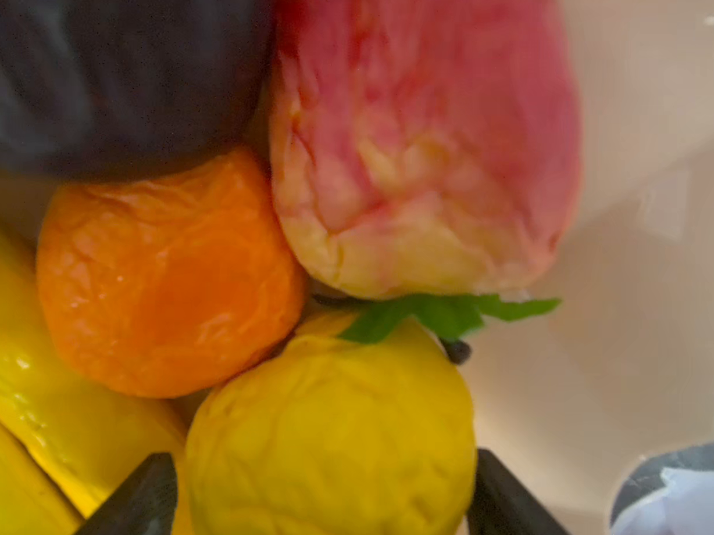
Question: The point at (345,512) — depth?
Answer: Around 6.6 centimeters.

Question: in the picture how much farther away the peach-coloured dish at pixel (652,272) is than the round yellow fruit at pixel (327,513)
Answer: 2.8 centimeters farther.

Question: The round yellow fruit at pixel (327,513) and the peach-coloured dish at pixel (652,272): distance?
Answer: Somewhere around 8.2 centimeters.

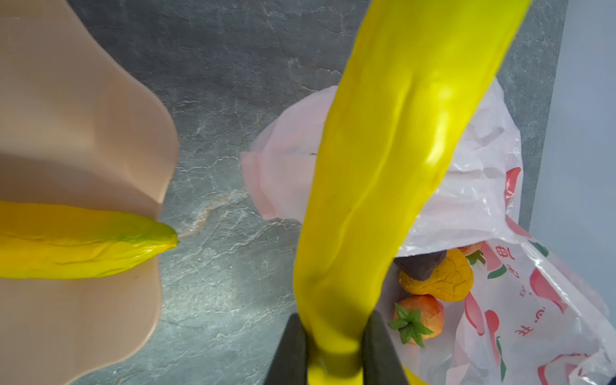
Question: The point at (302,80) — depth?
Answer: Around 23.5 centimeters.

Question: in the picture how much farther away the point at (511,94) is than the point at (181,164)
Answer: 19.8 centimeters farther.

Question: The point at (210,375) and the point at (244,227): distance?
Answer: Somewhere around 12.0 centimeters.

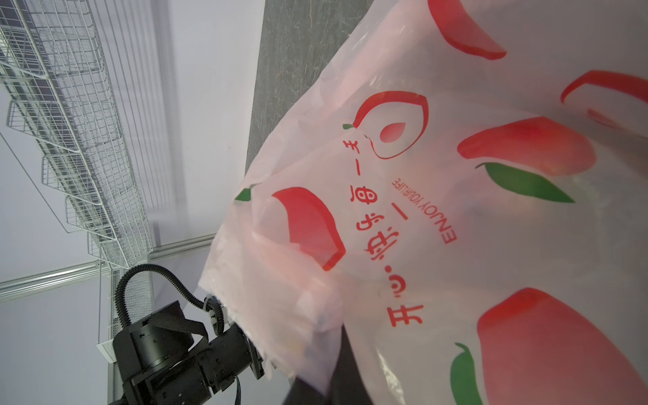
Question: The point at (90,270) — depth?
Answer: Around 69.2 centimeters.

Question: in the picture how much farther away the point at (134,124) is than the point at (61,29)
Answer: 24.0 centimeters farther.

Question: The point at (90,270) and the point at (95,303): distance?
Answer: Somewhere around 9.6 centimeters.

